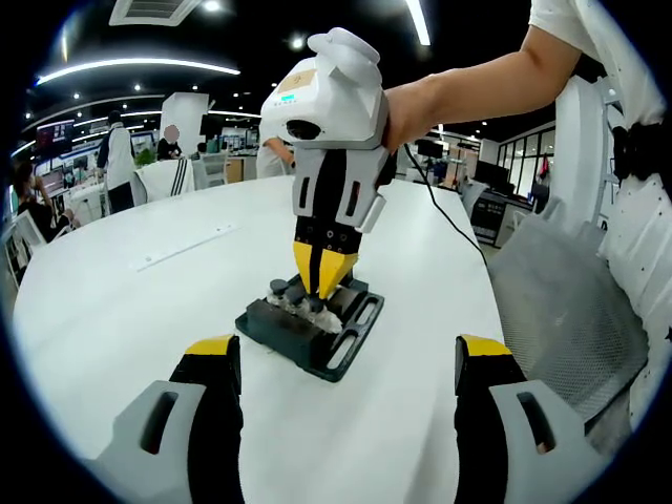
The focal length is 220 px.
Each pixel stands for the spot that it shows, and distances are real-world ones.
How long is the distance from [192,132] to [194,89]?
1212 millimetres

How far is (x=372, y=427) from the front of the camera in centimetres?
14.2

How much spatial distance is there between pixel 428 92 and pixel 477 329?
305 millimetres

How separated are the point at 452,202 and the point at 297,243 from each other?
1.21 m

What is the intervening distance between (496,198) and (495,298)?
269.5cm

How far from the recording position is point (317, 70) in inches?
3.93

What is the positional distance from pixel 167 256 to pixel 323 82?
1.471ft

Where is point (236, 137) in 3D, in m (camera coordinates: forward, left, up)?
(5.132, 2.986, 2.991)

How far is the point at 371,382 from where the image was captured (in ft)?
0.62

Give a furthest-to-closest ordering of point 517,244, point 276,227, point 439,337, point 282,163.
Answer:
1. point 282,163
2. point 276,227
3. point 517,244
4. point 439,337

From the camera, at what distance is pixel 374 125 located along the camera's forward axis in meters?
0.13

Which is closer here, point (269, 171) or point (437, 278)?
point (437, 278)

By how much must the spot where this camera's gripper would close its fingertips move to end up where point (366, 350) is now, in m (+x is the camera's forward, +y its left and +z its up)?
(0.116, -0.022, -0.061)

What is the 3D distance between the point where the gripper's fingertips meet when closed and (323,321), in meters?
0.10

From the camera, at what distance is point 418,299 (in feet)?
1.09

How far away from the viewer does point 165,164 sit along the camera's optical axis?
2.576 ft

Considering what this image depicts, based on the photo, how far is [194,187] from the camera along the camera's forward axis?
3.080ft

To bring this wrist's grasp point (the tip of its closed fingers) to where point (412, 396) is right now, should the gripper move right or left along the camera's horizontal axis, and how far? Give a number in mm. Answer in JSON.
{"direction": "right", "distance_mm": 63}

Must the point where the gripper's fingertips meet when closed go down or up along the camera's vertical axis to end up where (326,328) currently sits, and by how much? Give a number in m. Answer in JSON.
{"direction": "down", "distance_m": 0.023}

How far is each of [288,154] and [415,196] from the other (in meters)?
0.89

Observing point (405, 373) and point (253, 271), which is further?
point (253, 271)

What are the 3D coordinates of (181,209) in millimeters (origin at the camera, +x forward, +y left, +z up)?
(639, 591, 128)

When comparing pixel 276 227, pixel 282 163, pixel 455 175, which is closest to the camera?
pixel 276 227

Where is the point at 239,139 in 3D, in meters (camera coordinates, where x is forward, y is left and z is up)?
(5.248, 2.934, 2.969)

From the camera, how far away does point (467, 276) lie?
1.340 ft

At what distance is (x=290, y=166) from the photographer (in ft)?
4.96

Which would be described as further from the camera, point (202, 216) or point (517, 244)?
point (202, 216)
